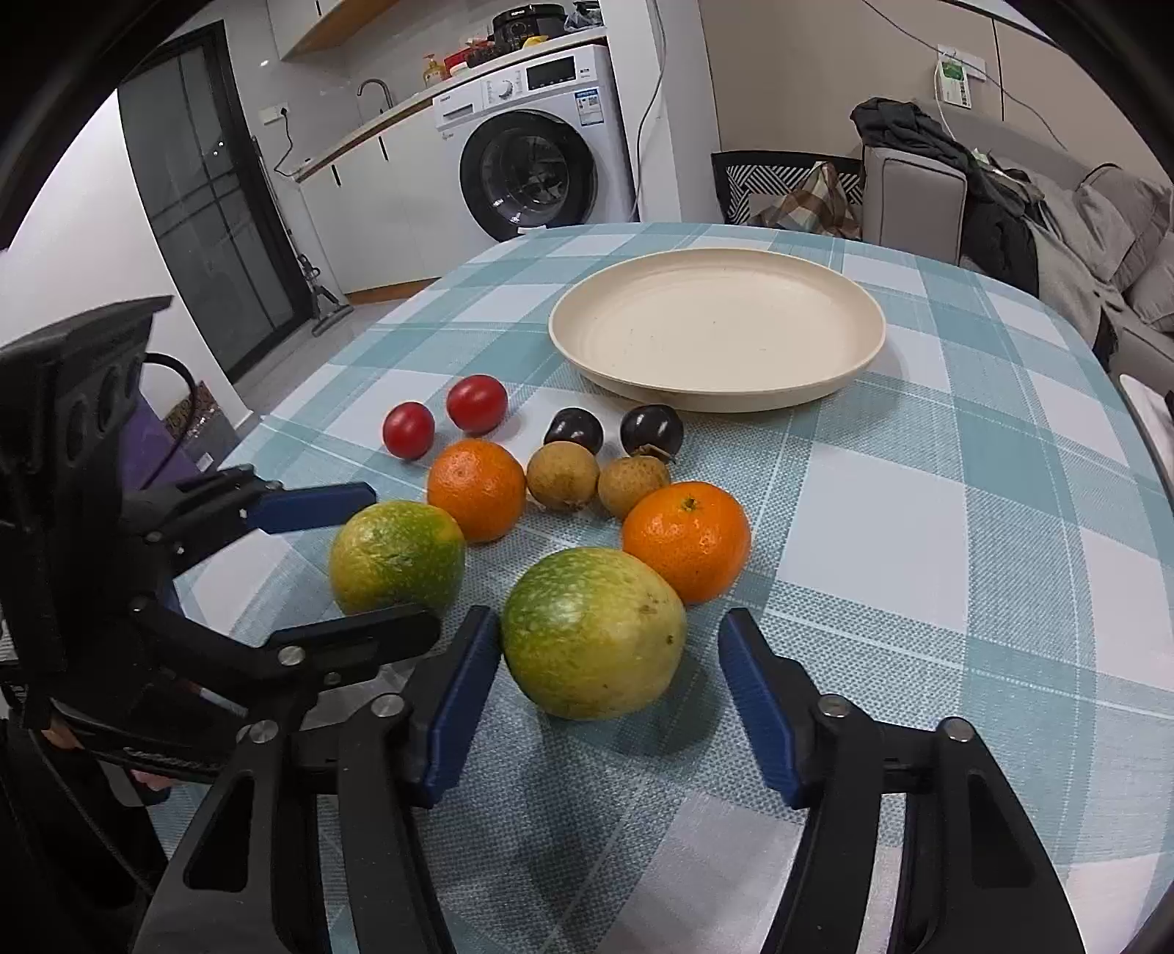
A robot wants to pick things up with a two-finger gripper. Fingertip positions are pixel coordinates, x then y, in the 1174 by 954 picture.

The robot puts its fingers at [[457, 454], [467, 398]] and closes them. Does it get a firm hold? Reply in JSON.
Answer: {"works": true}

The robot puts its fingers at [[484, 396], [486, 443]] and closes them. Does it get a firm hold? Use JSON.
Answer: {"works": true}

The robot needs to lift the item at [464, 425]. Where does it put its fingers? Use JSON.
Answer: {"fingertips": [[467, 465], [503, 379]]}

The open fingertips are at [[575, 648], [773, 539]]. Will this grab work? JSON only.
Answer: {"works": false, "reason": "finger_hits_object"}

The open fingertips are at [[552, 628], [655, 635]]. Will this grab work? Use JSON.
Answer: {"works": false, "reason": "too_narrow"}

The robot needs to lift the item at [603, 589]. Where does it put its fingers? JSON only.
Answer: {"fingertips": [[492, 704], [710, 600]]}

